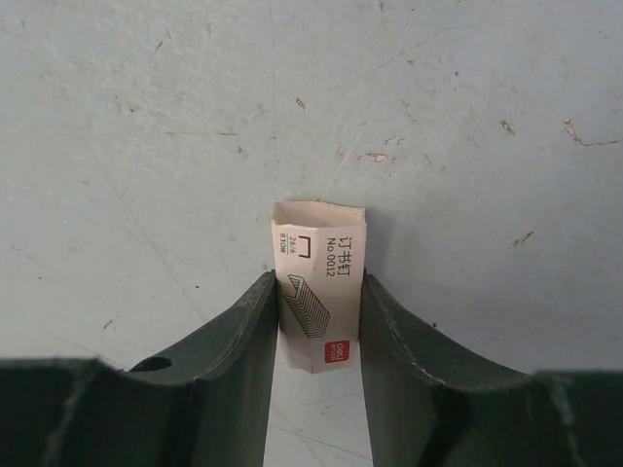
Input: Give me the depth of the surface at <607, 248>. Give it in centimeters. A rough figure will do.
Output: 13
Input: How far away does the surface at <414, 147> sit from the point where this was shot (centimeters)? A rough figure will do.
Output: 13
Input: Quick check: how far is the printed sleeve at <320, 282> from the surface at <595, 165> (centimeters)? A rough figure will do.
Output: 9
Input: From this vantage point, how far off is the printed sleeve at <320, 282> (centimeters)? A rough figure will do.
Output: 13
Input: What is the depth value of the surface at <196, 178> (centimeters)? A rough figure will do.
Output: 14
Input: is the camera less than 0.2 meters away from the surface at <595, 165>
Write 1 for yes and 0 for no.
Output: 1
